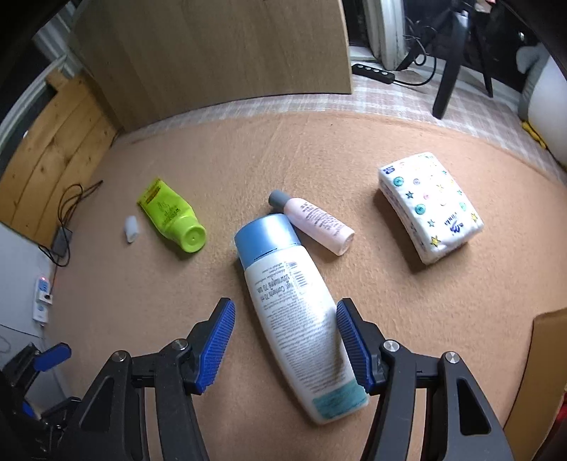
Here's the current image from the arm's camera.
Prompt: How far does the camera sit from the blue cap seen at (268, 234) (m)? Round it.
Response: Maybe 0.14 m.

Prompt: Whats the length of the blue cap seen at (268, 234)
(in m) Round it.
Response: Looks like 0.04 m.

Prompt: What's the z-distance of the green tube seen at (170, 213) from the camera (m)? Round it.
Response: About 0.20 m from the camera.

